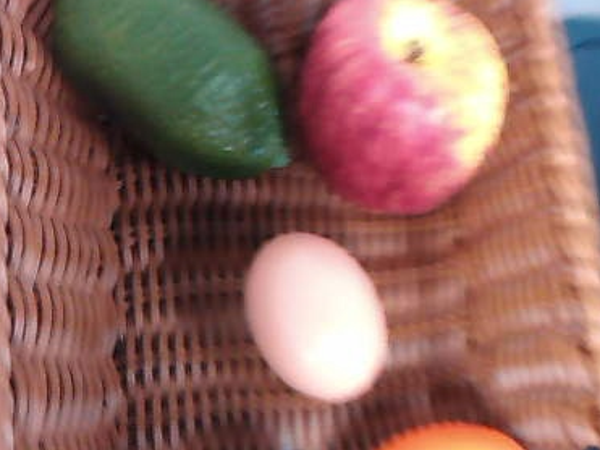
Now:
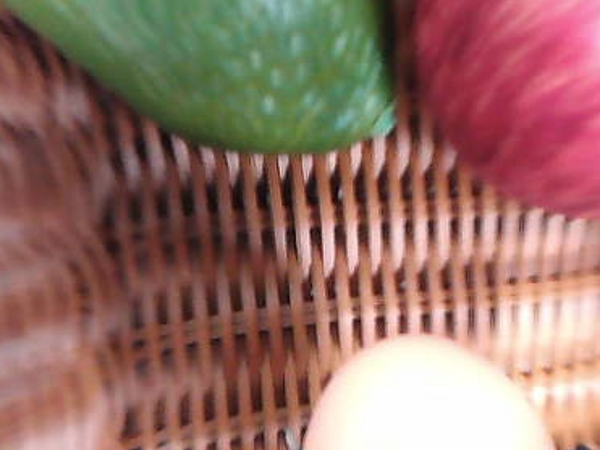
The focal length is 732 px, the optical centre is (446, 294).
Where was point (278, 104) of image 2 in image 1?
[228, 133]
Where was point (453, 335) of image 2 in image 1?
hidden
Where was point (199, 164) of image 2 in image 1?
[172, 194]
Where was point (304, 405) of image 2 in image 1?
[232, 345]
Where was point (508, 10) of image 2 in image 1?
[338, 81]
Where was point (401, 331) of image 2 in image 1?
hidden
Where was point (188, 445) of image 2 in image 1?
[154, 366]
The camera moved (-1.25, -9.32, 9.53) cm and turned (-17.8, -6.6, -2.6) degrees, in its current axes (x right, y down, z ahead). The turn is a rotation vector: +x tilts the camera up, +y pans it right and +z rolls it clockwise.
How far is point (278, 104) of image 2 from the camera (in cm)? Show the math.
In image 1: (228, 133)
Lens distortion: small
With the camera's turn undone = (228, 133) rotated by (17.8, 6.6, 2.6) degrees = (309, -133)
Parallax in y = -133 − 104 = -237 px
Pixels from centre = -133 − 294 = -427 px
Depth = (focal length × move down − pixels from centre × move ahead) / parallax = (732 × (-9.32) − (-427) × 9.53) / (-237) = (-6822.24 − (-4069.31)) / (-237) = -2752.93 / (-237) = 11.6 cm
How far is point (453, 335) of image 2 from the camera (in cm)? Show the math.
In image 1: hidden, so can't triangulate
Estimated depth ≈ 17.3 cm
